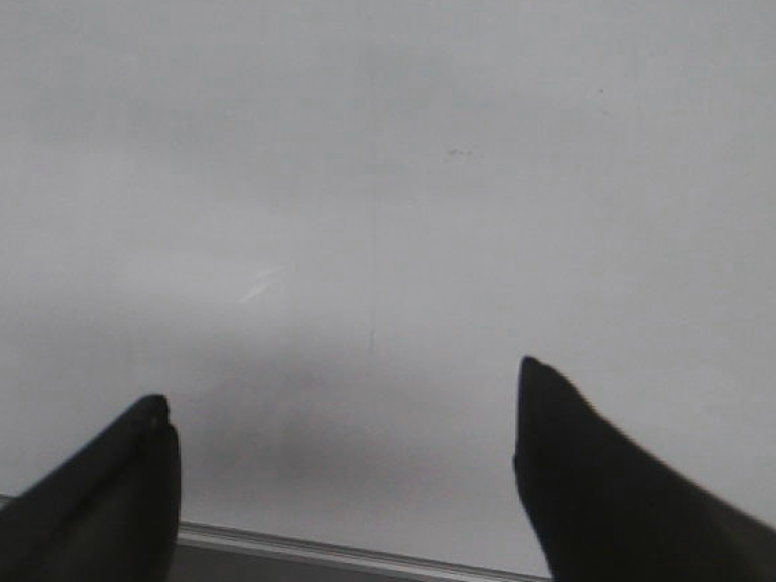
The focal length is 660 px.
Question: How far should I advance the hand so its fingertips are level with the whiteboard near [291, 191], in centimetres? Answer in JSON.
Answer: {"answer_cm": 16.6}

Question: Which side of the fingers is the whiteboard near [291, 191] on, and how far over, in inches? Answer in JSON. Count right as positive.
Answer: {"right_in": -0.9}

